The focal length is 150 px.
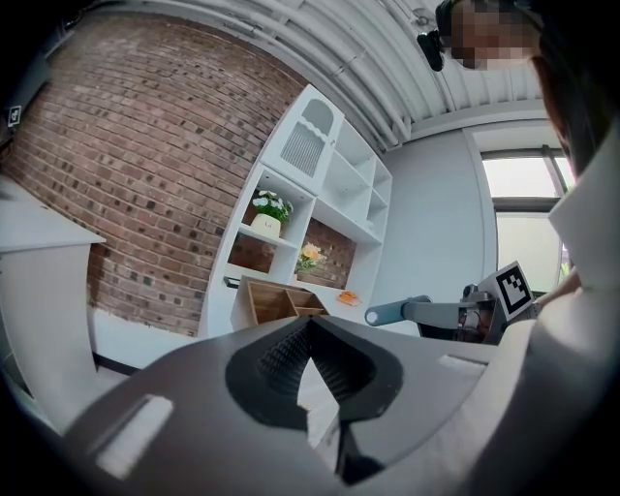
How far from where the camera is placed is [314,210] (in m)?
0.856

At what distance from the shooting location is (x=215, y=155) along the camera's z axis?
0.646m

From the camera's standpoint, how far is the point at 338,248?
1.247 meters

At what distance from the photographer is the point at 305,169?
62.0cm

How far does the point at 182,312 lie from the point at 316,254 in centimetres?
78.3

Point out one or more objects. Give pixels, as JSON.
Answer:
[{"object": "box", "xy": [255, 298]}]

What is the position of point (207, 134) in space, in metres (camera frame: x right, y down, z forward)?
(-0.567, -0.617, 0.598)

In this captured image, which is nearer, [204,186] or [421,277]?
[204,186]

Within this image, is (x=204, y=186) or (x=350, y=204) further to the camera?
(x=350, y=204)

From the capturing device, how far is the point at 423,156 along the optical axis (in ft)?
4.194

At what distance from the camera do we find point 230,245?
1.526 feet

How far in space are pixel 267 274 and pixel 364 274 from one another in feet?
2.449

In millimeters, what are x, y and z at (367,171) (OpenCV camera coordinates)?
(443, -557, 1006)

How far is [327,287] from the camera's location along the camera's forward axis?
3.570 ft

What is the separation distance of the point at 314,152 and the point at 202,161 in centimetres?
59.0

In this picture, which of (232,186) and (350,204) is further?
(350,204)

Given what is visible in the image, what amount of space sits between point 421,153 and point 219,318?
2.229 metres

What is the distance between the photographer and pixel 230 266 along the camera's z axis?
2.199 ft
